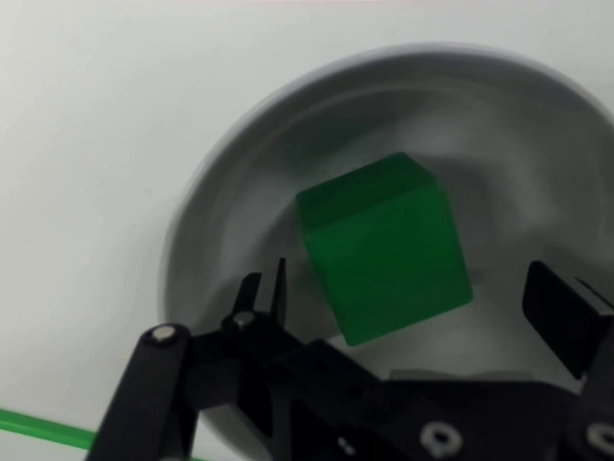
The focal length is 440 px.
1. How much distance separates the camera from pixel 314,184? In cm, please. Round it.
approximately 19 centimeters
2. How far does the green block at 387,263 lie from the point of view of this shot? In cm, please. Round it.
approximately 16 centimeters
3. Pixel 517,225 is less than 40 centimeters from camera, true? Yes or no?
yes
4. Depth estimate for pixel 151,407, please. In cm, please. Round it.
approximately 9 centimeters
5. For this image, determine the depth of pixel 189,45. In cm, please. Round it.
approximately 18 centimeters
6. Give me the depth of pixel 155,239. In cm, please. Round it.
approximately 21 centimeters
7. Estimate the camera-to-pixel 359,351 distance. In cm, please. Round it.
approximately 22 centimeters
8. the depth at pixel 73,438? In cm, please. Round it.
approximately 24 centimeters
